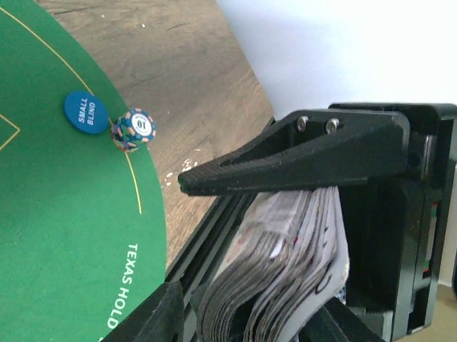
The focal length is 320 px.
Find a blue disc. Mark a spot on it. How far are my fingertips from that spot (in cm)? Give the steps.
Where the fingertips would meet: pixel (240, 299), depth ≈ 9.5 cm
Blue disc: pixel (85, 110), depth ≈ 33.6 cm
Ahead = object depth - fingertip depth = 33.6 - 9.5 = 24.1 cm
Right of the fingertips ≈ -16.6 cm
Down from the fingertips ≈ -11.6 cm
Distance = sqrt(ahead^2 + right^2 + down^2) = sqrt(24.1^2 + (-16.6)^2 + (-11.6)^2) = 31.5 cm
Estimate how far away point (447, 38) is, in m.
0.599
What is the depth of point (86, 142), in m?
0.331
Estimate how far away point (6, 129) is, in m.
0.271
